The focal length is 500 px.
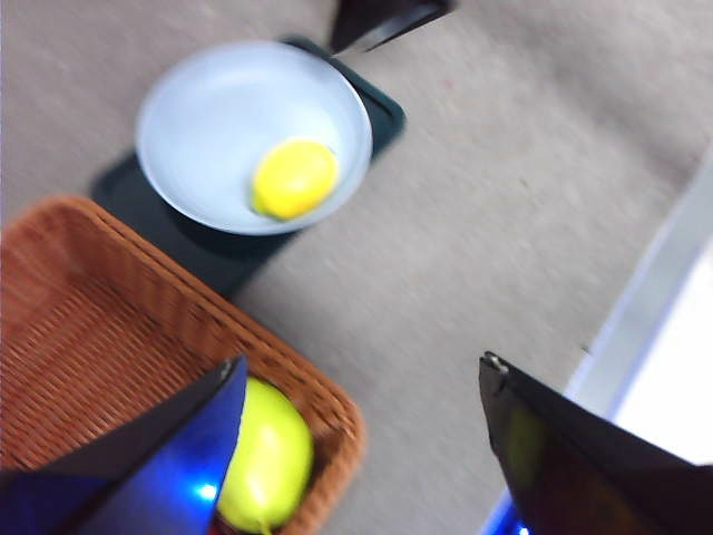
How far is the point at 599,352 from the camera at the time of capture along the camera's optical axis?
419mm

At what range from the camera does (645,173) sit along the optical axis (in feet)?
1.637

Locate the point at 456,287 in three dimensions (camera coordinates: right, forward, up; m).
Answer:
(0.079, 0.435, -0.016)

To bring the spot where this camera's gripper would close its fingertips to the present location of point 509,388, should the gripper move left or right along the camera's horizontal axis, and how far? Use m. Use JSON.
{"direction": "right", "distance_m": 0.026}

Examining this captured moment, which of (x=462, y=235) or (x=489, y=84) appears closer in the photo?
(x=462, y=235)

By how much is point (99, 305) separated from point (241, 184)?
155 mm

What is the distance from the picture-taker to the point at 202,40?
53.8 cm

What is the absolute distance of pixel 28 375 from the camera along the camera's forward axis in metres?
0.373

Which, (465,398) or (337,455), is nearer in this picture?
(337,455)

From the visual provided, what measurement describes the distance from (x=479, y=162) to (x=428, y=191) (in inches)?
2.48

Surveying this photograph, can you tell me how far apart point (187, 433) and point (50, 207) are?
36.4 cm

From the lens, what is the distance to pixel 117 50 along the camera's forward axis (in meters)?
0.525

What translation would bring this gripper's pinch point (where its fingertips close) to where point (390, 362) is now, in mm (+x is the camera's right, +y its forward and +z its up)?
(20, 271, -49)

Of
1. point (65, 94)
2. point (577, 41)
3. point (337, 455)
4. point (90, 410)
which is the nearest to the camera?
point (337, 455)

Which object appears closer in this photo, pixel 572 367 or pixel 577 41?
pixel 572 367

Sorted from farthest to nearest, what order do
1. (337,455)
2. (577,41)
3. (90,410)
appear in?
1. (577,41)
2. (90,410)
3. (337,455)

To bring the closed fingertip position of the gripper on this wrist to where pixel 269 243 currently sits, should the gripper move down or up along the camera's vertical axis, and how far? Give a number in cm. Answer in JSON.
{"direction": "up", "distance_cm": 4.8}

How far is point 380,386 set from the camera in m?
0.395

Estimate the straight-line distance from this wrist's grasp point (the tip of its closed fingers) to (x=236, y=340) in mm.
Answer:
230

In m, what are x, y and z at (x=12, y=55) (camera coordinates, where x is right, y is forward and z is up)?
(-0.359, 0.514, 0.217)

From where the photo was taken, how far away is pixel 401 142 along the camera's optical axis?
1.634 ft

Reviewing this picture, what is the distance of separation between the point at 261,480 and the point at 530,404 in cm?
4.6

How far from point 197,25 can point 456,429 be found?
1.887 feet

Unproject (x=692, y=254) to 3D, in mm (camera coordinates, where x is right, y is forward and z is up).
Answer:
(299, 465, 12)

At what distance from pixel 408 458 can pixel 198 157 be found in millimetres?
426

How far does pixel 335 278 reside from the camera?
43.2 centimetres

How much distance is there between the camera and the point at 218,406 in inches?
3.50
